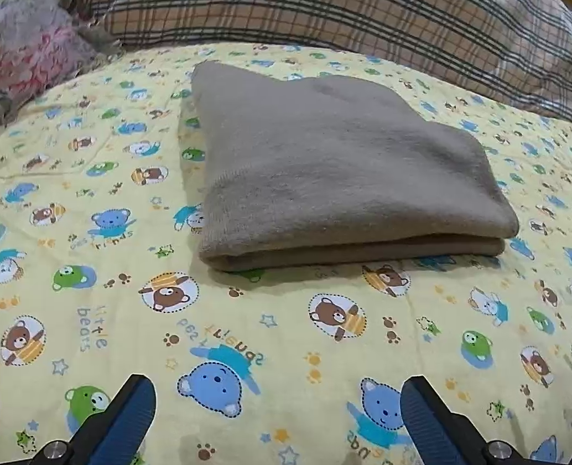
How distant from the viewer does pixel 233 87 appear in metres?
0.34

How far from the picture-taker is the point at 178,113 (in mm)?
437

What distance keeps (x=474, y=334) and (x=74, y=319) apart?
274 mm

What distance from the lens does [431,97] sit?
632mm

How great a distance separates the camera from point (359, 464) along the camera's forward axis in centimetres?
14.0

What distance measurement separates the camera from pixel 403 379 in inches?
7.06

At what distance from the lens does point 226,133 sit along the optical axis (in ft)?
0.87

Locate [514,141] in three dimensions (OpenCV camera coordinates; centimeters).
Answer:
(47.5, -21.0, 58.6)

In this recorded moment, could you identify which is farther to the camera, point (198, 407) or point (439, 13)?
point (439, 13)

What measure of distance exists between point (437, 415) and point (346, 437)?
0.09 metres

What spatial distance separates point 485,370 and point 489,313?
0.06m

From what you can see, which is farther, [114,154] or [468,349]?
[114,154]

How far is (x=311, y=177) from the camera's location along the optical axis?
0.779 ft

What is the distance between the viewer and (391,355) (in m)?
0.19

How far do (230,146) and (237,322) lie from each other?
131mm

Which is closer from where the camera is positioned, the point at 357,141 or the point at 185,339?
the point at 185,339

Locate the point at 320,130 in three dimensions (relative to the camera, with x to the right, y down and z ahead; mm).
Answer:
(27, -82, 264)

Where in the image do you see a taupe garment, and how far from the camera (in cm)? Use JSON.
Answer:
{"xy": [340, 179], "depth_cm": 24.0}
